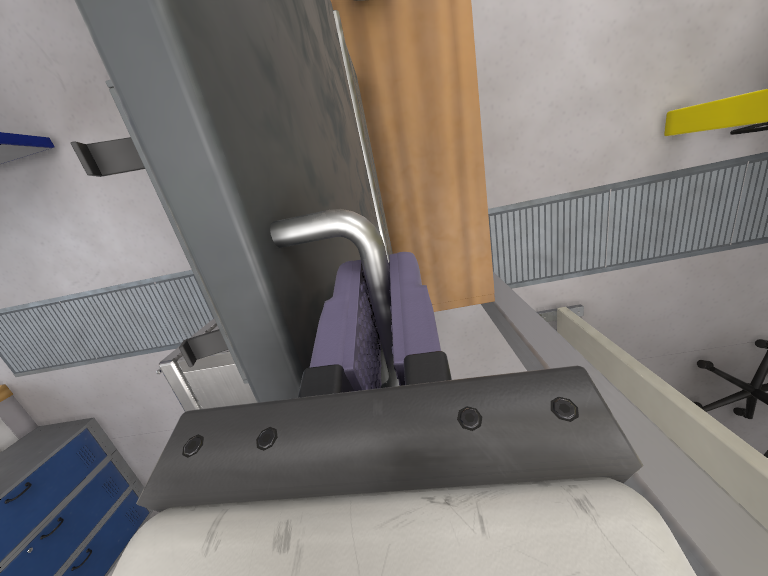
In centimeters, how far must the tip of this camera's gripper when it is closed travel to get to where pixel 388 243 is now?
38.9

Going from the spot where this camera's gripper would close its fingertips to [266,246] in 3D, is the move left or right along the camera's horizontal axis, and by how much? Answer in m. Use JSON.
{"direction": "left", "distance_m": 0.041}

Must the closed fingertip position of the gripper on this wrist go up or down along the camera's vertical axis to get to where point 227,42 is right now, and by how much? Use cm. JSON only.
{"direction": "up", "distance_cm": 8.2}

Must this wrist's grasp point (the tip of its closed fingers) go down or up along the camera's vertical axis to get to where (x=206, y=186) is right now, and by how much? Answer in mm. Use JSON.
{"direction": "up", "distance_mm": 31}

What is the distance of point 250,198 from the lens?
9.6 centimetres

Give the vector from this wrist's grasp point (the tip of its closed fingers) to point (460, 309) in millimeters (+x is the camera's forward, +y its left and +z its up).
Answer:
(1509, -428, -119)

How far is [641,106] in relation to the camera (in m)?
1.275

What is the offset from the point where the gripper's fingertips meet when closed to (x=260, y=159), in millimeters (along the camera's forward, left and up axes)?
(-25, 45, 48)

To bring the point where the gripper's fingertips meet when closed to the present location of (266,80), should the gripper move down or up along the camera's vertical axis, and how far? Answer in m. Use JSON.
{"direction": "up", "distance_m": 0.087}

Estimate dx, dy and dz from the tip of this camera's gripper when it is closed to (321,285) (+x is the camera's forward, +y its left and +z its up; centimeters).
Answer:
(1.5, 3.1, 0.2)

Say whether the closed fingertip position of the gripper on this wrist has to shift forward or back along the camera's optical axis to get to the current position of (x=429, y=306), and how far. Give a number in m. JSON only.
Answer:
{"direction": "back", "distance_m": 0.040}

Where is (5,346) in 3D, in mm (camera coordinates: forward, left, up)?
(1795, 2316, -358)

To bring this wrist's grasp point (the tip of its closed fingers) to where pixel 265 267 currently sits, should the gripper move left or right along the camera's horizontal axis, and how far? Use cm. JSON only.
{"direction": "left", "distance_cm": 4.0}

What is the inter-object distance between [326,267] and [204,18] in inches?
3.97

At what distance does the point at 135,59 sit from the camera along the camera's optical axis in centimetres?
7.7

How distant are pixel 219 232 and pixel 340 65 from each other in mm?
273

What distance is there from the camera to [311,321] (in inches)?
5.03

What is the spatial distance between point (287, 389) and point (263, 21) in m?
0.157

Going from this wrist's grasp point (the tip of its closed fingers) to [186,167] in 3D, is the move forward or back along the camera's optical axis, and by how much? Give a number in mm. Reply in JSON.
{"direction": "back", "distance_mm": 45}

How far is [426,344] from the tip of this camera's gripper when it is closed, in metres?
0.054
